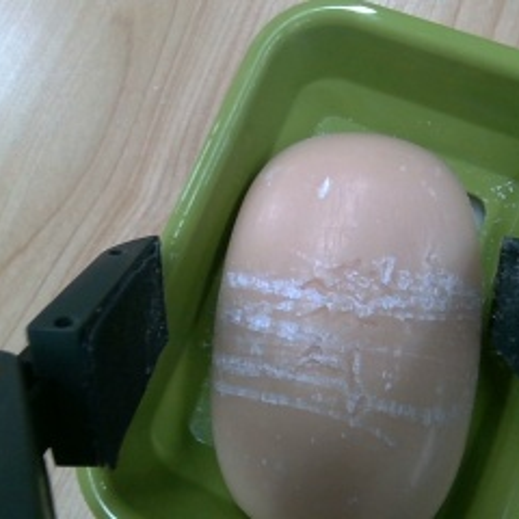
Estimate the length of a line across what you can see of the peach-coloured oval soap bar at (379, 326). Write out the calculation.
True span ≈ 5.0 cm
Opposite edges: (217, 326), (478, 326)
Apparent span = 478 − 217 = 261 px
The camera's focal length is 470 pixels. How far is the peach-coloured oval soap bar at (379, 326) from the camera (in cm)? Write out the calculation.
Depth = focal length × true span ÷ apparent span = 470 × 5.0 ÷ 261 = 9.0 cm
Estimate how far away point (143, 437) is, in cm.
10.7
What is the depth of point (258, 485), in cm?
8.6
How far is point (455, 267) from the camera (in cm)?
8.8
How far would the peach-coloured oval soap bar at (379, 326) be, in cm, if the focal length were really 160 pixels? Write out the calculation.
Depth = focal length × true span ÷ apparent span = 160 × 5.0 ÷ 261 = 3.1 cm
